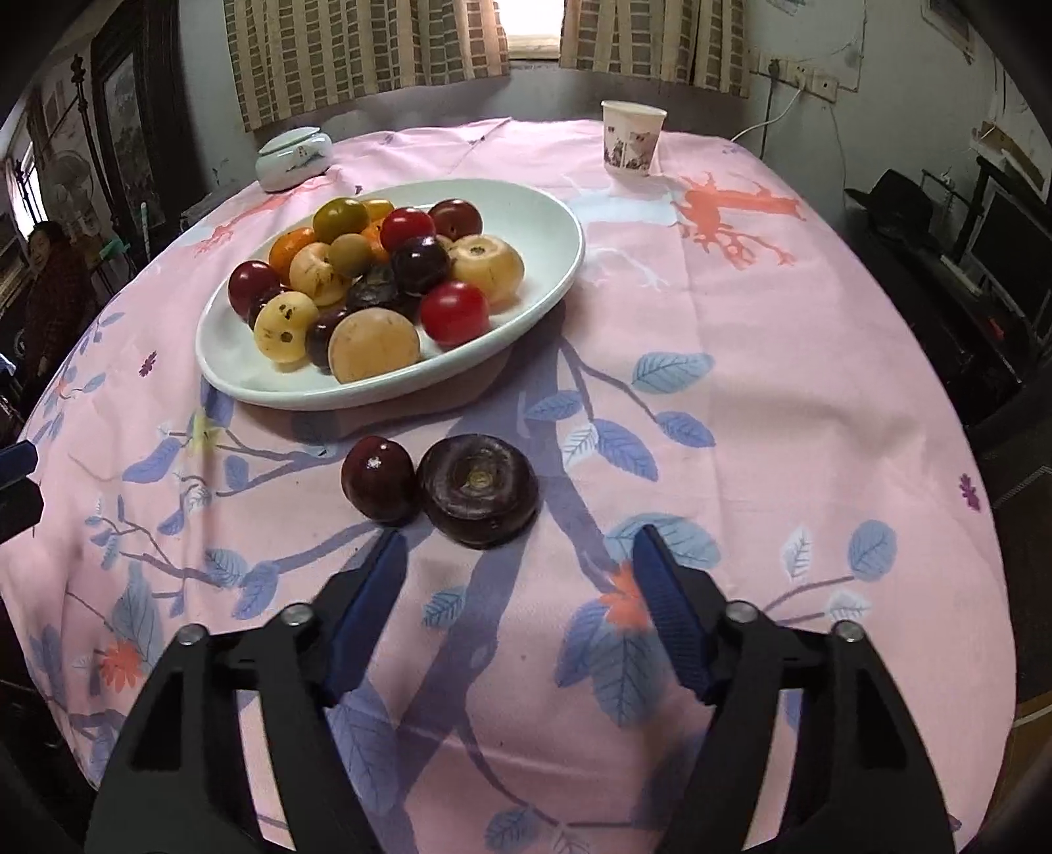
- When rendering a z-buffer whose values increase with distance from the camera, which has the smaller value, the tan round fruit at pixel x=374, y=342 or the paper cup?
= the tan round fruit
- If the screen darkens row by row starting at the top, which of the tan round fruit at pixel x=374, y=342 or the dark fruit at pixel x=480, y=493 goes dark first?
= the tan round fruit
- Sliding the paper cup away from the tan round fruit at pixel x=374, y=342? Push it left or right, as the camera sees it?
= right
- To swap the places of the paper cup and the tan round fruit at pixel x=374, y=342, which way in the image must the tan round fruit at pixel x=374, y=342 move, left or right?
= right
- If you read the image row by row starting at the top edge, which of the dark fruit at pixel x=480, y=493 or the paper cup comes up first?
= the paper cup
